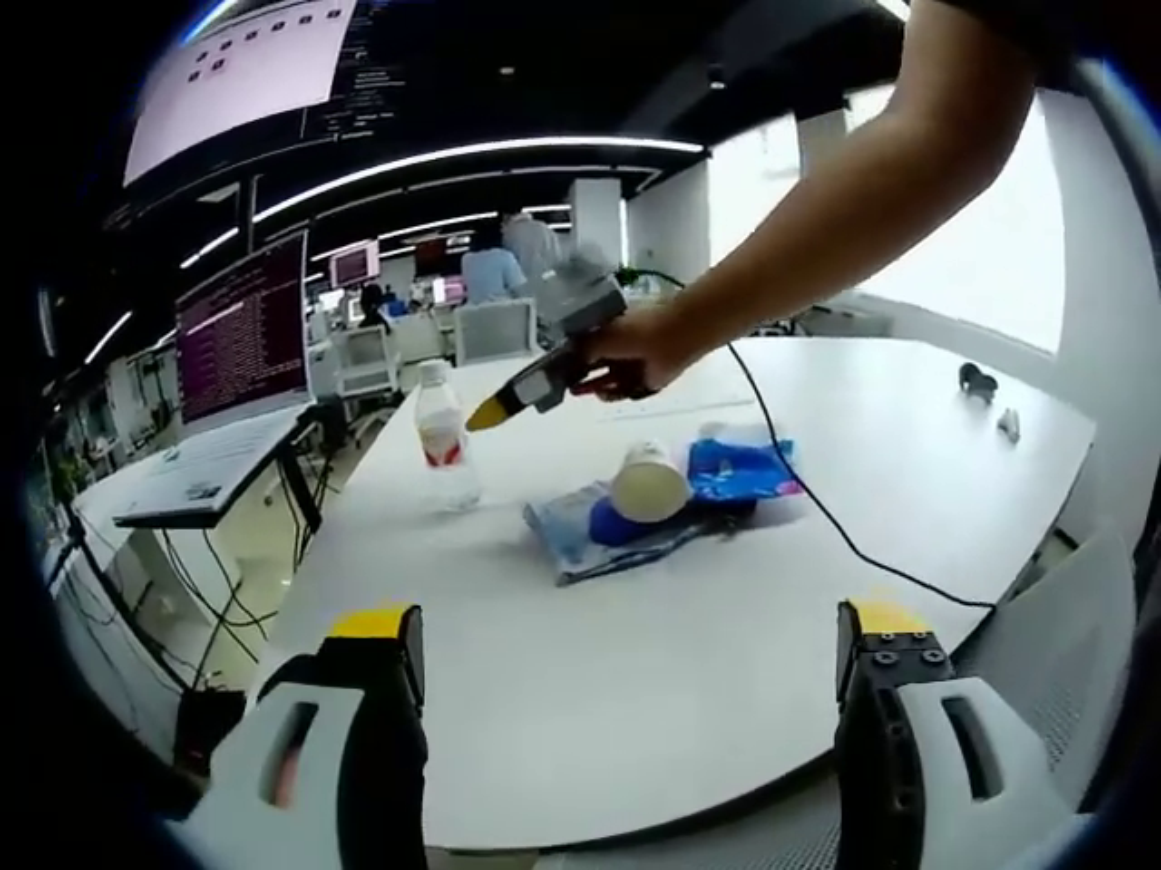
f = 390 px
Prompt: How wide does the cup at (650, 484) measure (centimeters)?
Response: 7.3cm

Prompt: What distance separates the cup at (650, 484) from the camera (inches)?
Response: 14.6in

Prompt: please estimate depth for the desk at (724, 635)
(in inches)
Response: 10.4in

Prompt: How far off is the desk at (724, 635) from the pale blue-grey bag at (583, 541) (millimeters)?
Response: 165mm

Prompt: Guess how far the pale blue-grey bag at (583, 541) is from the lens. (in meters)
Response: 0.369m

